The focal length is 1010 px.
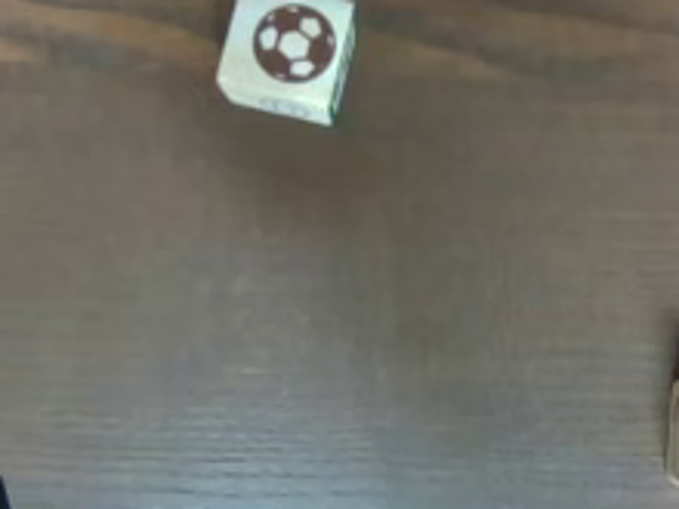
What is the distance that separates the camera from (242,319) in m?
0.292

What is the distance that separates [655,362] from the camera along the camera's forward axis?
28.7cm

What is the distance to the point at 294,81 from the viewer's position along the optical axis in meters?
0.263

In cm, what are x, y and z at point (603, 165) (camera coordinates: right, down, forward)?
(7.9, -2.7, 29.1)

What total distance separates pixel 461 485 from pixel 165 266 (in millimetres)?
104

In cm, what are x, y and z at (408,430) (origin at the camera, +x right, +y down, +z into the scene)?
(2.1, 4.9, 28.9)

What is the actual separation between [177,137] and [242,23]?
4.5 centimetres

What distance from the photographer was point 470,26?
11.59 inches

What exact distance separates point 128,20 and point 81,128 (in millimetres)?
34

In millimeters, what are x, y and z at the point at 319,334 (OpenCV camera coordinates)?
(-5, 22, 291)

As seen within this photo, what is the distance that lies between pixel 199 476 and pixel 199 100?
0.106m

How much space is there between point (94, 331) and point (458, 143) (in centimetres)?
11.5

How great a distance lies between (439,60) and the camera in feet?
0.965

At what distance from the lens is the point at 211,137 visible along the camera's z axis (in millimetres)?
295

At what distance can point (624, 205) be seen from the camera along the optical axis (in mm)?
290

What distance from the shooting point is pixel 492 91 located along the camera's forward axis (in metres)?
0.293

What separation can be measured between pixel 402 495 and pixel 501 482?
0.028 m

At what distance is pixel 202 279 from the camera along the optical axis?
293 millimetres
